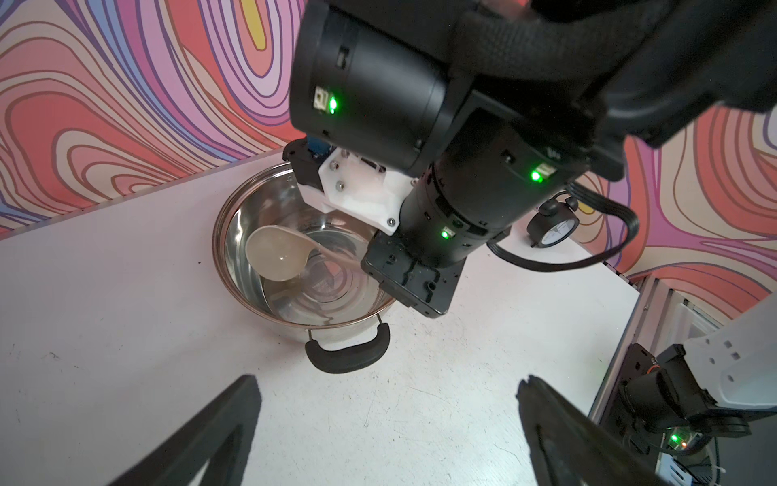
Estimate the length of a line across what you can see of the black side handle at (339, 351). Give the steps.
True span: about 7.9 cm
Edge pixels: (310, 361), (390, 336)
Apparent span = sqrt((390 - 310)^2 + (361 - 336)^2) = 84 px
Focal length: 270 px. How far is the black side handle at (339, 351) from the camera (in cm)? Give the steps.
Depth = focal length * true span / apparent span = 270 * 7.9 / 84 = 25.4 cm
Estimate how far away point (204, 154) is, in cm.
53.9
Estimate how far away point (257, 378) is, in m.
0.343
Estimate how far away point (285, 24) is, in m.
0.503
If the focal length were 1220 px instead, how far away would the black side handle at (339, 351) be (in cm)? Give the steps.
Depth = focal length * true span / apparent span = 1220 * 7.9 / 84 = 114.7 cm
